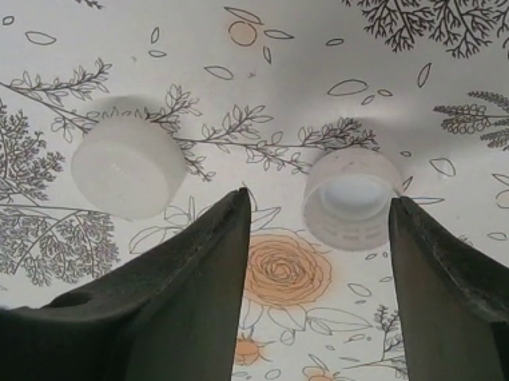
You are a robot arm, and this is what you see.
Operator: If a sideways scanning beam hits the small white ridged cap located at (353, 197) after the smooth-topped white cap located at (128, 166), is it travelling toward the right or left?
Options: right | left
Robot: right
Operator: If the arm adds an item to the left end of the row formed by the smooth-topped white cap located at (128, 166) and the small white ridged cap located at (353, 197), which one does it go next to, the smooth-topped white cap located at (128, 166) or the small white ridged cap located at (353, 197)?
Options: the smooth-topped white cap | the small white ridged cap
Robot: the smooth-topped white cap
